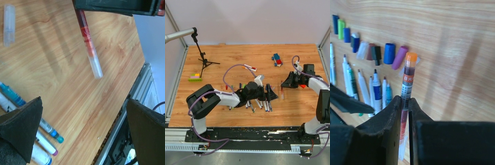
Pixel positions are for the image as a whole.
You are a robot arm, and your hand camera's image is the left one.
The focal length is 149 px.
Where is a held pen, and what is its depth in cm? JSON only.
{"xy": [88, 44], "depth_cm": 17.2}
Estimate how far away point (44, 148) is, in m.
0.190
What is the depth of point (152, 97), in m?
0.582
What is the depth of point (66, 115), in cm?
23.3
